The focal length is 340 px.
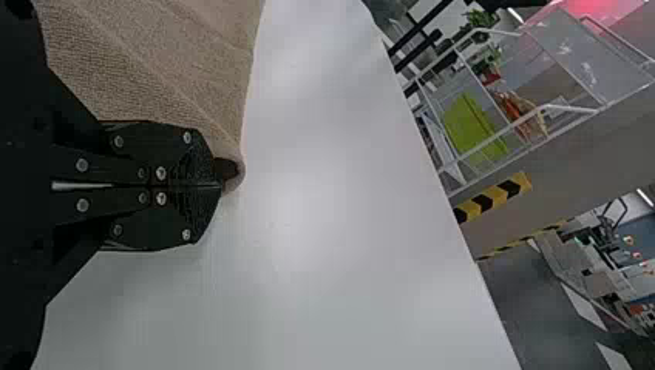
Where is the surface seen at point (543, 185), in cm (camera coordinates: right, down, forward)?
(135.1, 1.3, 214.0)

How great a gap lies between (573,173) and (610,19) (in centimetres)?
106.1

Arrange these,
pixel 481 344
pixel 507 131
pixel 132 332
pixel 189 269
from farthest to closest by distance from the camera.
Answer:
pixel 507 131 → pixel 481 344 → pixel 189 269 → pixel 132 332

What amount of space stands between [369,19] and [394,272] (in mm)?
910

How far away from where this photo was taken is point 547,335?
346.6 cm

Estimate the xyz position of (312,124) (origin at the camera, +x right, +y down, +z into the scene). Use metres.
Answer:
(-0.023, -0.068, 0.384)

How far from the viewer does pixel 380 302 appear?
29.3cm

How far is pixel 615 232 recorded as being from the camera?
28.286 ft

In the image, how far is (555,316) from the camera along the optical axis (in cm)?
403.8

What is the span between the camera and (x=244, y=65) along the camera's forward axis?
0.34 meters

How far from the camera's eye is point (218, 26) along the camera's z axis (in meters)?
0.33

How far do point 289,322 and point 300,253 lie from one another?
0.06 m

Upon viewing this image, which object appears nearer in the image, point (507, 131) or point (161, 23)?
point (161, 23)

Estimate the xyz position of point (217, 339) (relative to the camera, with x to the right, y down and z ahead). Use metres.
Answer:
(-0.060, 0.082, 0.174)

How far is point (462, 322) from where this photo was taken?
1.255ft

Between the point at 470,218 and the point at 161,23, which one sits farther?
the point at 470,218

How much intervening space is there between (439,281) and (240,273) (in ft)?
0.89

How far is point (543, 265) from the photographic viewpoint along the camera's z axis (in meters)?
5.12

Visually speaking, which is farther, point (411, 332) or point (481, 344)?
point (481, 344)

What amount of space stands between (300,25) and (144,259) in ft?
1.54

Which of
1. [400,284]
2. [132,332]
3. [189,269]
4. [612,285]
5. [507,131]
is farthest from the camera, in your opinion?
[612,285]

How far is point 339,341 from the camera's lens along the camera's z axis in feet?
0.77

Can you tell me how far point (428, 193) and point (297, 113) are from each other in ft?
0.90
